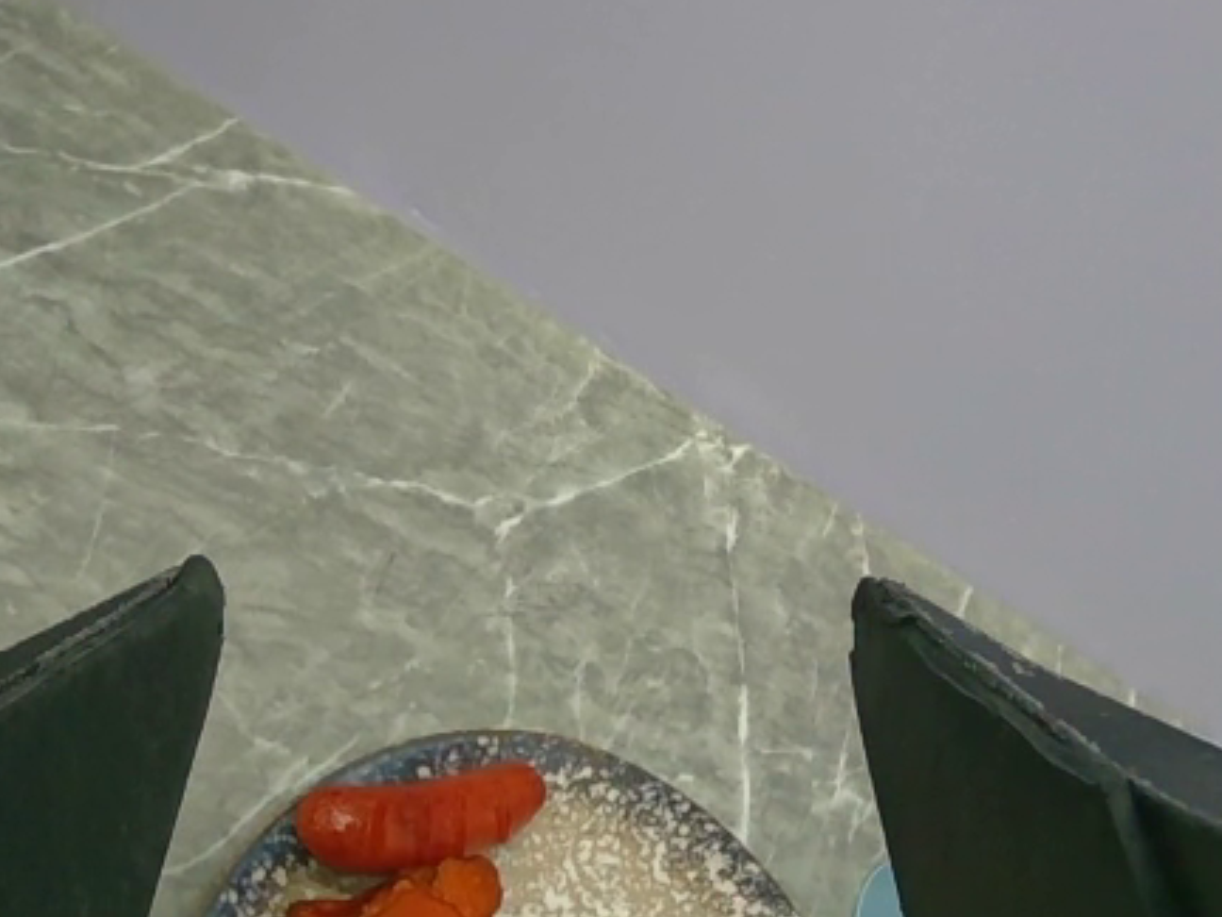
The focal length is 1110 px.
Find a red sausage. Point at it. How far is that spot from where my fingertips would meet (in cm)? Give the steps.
Where the fingertips would meet: pixel (531, 597), depth ~ 14.9 cm
Red sausage: pixel (363, 827), depth ~ 35.1 cm
Ahead = object depth - fingertip depth = 35.1 - 14.9 = 20.2 cm
Right of the fingertips ~ -6.2 cm
Down from the fingertips ~ 9.7 cm
Total distance = sqrt(ahead**2 + right**2 + down**2) = sqrt(20.2**2 + (-6.2)**2 + 9.7**2) = 23.3 cm
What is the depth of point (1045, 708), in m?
0.096
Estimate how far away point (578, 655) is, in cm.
49.0
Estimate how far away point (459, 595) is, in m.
0.472
